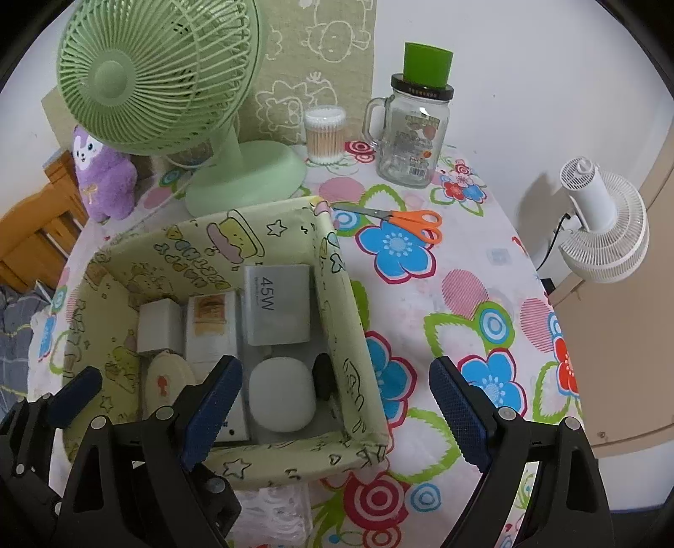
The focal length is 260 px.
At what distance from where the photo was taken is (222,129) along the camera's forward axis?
0.232 metres

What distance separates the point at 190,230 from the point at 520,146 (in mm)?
609

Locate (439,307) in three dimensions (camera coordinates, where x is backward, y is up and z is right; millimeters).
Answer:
(-226, -17, 97)

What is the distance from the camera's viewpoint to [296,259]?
0.640 feet

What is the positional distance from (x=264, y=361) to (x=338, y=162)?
29.3 cm

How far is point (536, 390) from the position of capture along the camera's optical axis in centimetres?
17.8

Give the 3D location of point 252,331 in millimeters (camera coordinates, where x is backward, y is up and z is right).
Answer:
(-172, -30, -57)

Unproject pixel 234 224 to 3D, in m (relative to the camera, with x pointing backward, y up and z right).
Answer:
(-0.158, 0.042, -0.066)

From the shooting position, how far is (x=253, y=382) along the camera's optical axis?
16.9 centimetres

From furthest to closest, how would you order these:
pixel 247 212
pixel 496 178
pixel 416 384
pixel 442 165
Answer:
pixel 496 178
pixel 442 165
pixel 416 384
pixel 247 212

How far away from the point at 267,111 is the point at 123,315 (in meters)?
0.345

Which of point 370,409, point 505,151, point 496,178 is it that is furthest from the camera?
point 496,178

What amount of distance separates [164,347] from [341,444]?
157 millimetres

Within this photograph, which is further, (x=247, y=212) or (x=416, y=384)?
(x=416, y=384)

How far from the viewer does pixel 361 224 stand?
10.90 inches

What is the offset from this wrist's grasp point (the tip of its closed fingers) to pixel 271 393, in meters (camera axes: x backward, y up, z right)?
(-0.036, -0.036, -0.045)

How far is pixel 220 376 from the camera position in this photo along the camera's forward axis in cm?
9.2

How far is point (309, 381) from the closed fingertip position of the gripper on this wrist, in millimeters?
53

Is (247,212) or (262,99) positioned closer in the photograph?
(247,212)

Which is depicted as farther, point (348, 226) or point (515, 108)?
point (515, 108)

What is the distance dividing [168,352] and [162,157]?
0.371 m

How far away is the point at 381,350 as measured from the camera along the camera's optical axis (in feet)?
0.677

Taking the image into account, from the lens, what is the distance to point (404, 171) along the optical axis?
0.958ft

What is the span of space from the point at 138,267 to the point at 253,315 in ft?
0.344

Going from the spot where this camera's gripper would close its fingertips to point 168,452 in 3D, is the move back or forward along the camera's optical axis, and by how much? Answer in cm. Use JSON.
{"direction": "back", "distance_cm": 7.8}

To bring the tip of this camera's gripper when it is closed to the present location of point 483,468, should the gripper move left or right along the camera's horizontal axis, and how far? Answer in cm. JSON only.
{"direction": "right", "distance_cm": 4.4}

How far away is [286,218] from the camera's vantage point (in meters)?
0.164
